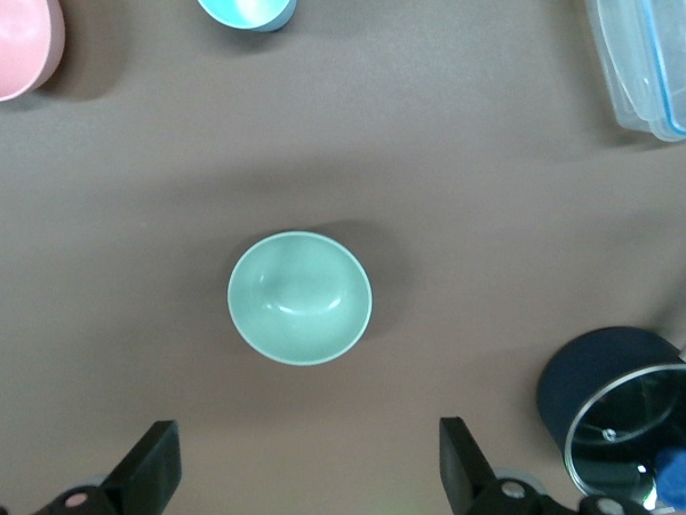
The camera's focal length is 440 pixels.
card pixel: not in view
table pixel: [310, 456]
